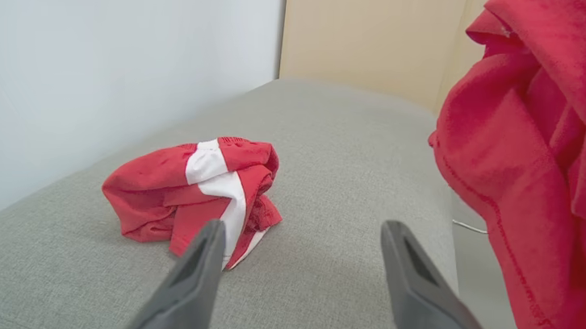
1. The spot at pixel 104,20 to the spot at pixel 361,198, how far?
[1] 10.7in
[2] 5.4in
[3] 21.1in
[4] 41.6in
3
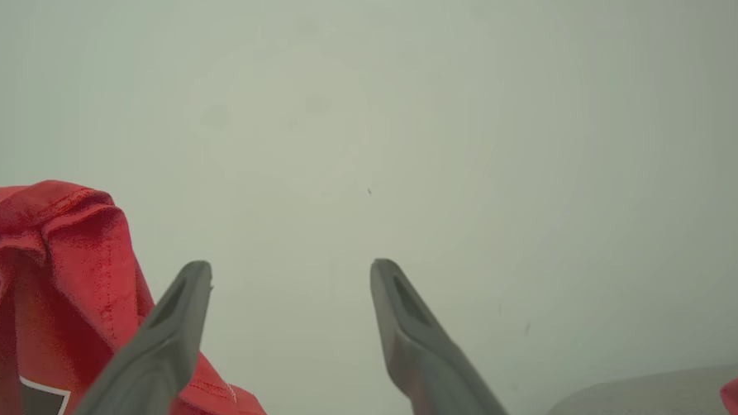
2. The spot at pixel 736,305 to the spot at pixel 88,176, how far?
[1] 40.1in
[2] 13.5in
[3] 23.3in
1
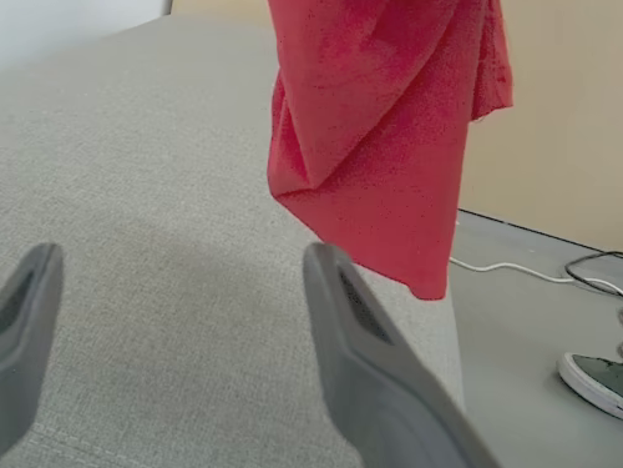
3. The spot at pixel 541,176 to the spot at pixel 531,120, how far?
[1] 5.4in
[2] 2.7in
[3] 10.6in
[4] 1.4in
1
